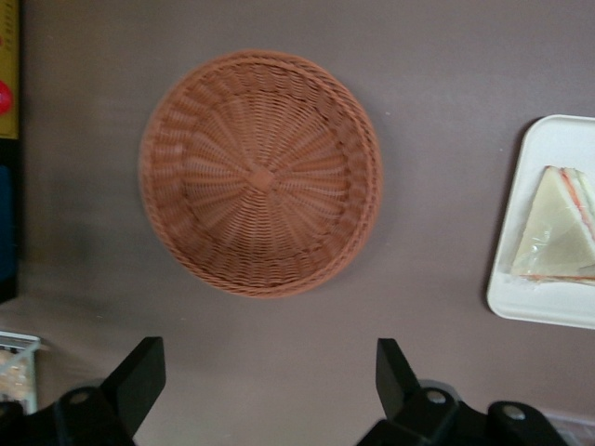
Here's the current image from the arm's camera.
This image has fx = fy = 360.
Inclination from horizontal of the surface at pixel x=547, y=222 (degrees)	2°
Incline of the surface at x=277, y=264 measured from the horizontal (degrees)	42°
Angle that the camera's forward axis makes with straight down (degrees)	13°
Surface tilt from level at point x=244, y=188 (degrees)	0°
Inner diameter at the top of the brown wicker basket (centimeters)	27.5 cm
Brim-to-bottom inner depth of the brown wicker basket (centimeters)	4.5 cm
